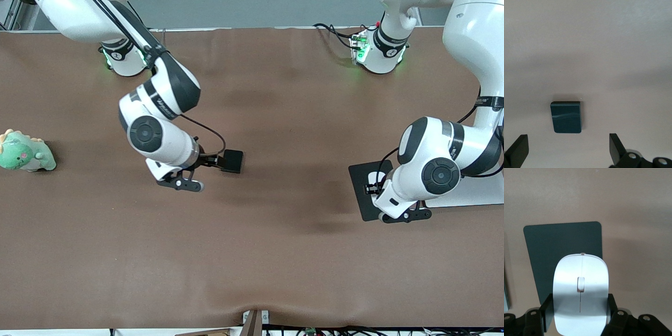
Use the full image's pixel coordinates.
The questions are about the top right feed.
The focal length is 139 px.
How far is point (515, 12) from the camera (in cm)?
28.1
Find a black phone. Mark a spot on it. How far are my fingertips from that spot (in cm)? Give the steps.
Where the fingertips would meet: pixel (568, 136), depth: about 16.4 cm
Black phone: pixel (567, 117), depth: about 33.1 cm
Forward = object depth - fingertip depth = 33.1 - 16.4 = 16.7 cm
Right of the fingertips: about -1.6 cm
Down from the fingertips: about 1.5 cm
Straight-line distance = sqrt(forward^2 + right^2 + down^2) = sqrt(16.7^2 + (-1.6)^2 + 1.5^2) = 16.8 cm
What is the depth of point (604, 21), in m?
0.270
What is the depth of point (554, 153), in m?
0.398
